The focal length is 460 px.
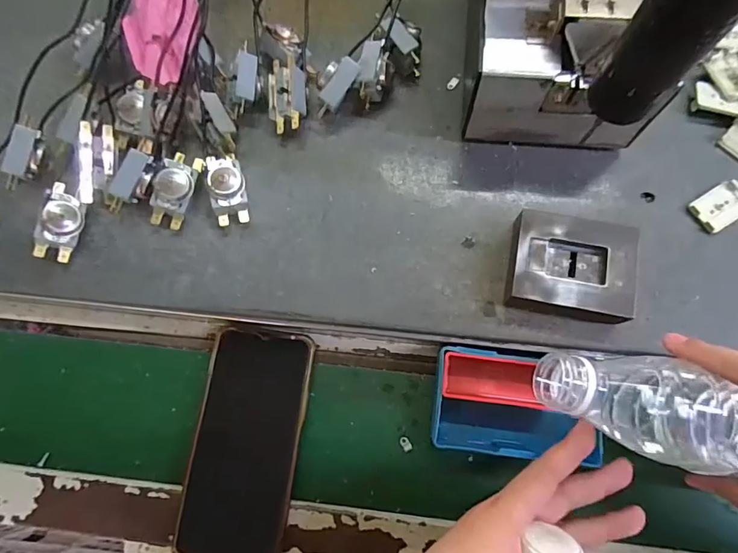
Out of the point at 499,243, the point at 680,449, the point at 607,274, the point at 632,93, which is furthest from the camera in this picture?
the point at 499,243

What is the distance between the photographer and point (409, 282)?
33.9 cm

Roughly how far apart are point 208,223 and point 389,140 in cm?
15.8

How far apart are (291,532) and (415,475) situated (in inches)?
3.83

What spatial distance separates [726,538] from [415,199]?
0.330 m

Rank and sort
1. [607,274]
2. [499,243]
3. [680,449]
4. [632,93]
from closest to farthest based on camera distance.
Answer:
[632,93] → [680,449] → [607,274] → [499,243]

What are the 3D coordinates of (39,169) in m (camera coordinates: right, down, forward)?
(-0.260, -0.084, 0.359)

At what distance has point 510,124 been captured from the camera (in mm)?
333

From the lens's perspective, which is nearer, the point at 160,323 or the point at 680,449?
the point at 680,449

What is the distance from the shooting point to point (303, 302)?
1.106ft

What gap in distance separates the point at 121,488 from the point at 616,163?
1.477 feet

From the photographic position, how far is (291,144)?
1.216 ft

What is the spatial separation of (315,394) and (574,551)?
0.634 feet

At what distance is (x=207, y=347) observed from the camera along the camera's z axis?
36.1cm

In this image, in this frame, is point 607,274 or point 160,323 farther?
point 160,323

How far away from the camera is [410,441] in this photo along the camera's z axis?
34.2cm

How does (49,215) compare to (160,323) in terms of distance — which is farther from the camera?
(160,323)

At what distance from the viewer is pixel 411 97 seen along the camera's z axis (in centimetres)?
37.7

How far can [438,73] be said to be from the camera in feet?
1.243

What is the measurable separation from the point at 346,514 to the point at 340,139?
288 millimetres

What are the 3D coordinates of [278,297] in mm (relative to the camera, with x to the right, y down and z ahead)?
(-68, 16, 340)

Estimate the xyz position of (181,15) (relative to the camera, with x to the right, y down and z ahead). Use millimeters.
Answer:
(-145, -202, 352)

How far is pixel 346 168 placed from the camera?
365 mm
